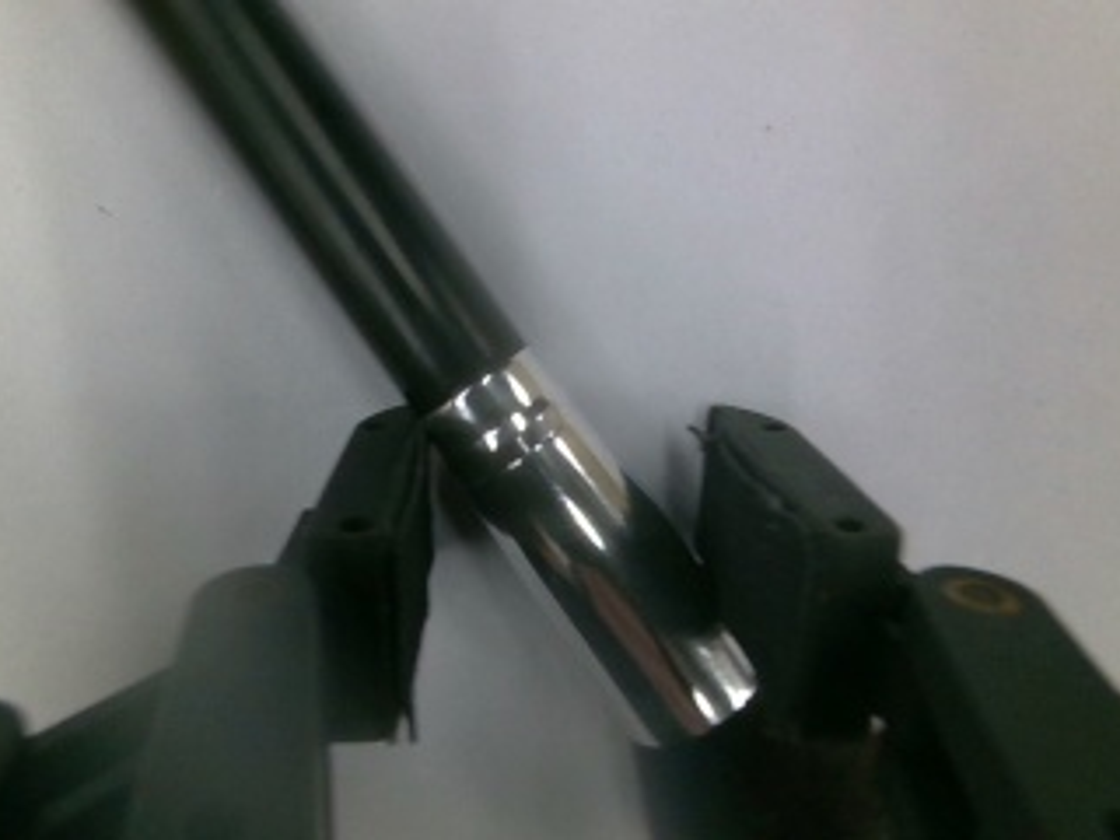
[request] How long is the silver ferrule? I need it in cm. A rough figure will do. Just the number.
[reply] 5
